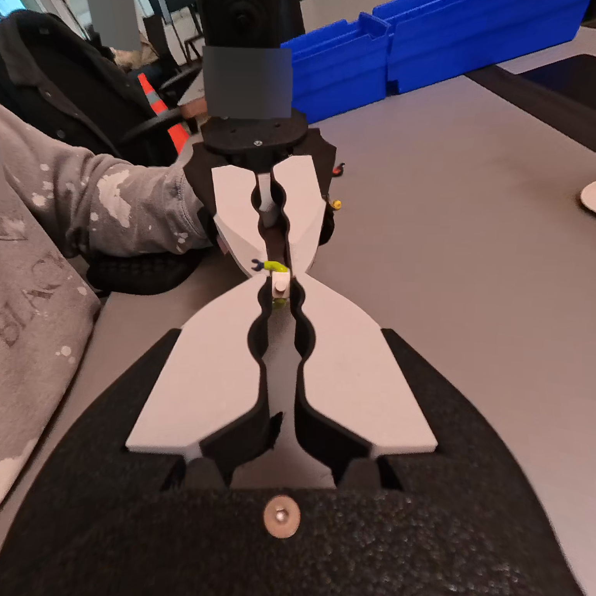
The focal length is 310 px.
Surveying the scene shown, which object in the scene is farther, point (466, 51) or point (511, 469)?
point (466, 51)

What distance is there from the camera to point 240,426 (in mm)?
67

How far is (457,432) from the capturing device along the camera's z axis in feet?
0.223

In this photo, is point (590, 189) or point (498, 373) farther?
point (590, 189)

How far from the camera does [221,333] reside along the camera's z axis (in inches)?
3.64

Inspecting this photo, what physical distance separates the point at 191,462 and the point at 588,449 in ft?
0.692

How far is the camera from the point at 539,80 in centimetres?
45.7

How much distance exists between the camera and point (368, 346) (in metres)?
0.090

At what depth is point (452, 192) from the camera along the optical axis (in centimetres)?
34.3

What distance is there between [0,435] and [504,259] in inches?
16.85

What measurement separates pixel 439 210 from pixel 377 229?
6.4cm

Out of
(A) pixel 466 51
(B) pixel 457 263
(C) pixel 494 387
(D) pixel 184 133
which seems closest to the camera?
(C) pixel 494 387

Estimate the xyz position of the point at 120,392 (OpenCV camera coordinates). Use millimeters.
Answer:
(-43, 23, 72)

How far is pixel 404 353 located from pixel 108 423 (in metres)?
0.075

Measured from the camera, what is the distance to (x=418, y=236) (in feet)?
1.024

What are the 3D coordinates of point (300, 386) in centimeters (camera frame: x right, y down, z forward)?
(0.0, 2.2, 7.7)

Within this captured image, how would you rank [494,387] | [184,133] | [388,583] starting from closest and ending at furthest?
[388,583]
[494,387]
[184,133]

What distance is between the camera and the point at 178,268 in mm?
358

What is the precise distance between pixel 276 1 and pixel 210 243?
0.774ft

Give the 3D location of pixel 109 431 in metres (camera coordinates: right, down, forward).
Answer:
(-0.040, 0.028, 0.064)

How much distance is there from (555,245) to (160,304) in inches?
14.91

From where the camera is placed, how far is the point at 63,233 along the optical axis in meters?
0.365

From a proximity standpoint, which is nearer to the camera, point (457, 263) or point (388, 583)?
point (388, 583)
